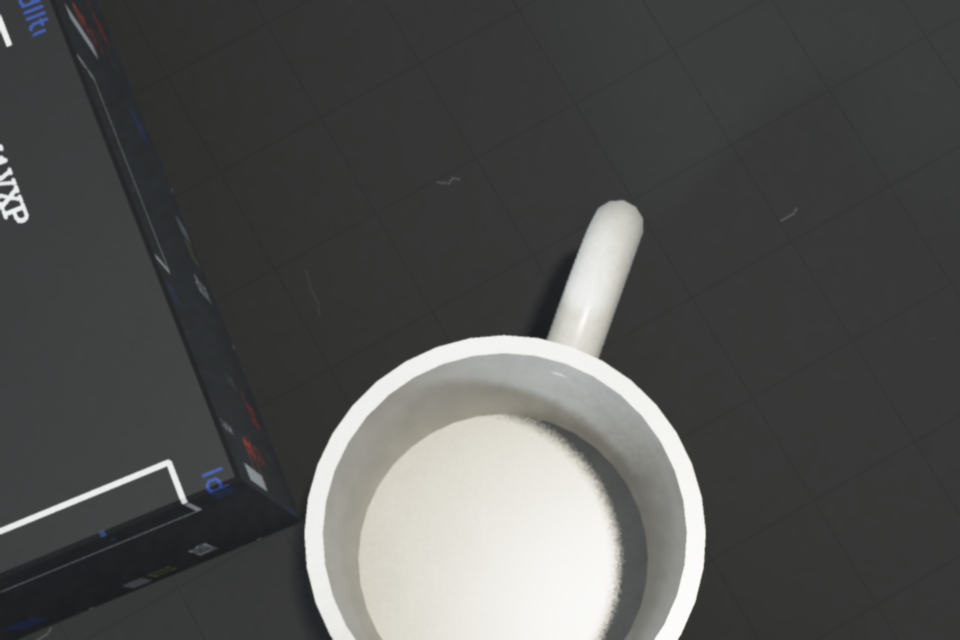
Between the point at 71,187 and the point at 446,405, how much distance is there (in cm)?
9.2

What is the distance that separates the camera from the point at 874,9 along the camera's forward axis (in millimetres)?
409

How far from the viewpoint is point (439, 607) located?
1.249 feet

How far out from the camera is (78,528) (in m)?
0.293

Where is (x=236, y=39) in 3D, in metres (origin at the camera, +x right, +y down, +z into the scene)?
(-0.056, -0.064, 0.409)

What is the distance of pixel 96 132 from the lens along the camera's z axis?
30.6 centimetres

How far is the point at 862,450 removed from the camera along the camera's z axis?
390 mm

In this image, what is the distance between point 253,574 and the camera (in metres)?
0.386

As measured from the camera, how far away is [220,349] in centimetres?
35.7

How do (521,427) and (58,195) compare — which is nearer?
(58,195)

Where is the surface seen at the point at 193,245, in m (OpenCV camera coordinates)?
(-0.064, -0.017, 0.398)

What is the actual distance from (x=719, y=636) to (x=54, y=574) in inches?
5.74

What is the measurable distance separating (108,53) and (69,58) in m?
0.073

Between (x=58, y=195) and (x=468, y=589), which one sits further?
(x=468, y=589)

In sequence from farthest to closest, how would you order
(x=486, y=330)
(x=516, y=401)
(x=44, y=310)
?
(x=486, y=330) → (x=516, y=401) → (x=44, y=310)

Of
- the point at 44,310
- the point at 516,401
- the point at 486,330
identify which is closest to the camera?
the point at 44,310

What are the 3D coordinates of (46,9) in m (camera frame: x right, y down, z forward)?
(-0.075, -0.054, 0.310)

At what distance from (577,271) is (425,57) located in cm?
10.3

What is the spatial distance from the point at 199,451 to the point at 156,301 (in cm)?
2.7

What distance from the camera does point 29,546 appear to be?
293 millimetres

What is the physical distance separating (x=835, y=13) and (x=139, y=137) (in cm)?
16.0

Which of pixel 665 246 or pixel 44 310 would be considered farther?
pixel 665 246

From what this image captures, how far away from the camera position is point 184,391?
0.976 feet
